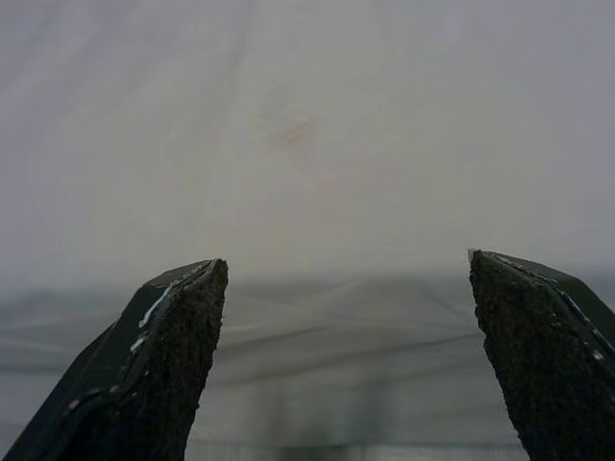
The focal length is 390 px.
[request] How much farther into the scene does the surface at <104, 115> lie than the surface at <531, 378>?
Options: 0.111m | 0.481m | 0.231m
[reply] 0.231m
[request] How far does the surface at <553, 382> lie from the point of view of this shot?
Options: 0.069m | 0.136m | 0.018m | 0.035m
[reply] 0.069m
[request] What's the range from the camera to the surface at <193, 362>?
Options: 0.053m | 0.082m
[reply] 0.082m
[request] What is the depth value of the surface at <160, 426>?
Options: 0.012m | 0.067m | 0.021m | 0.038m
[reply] 0.067m
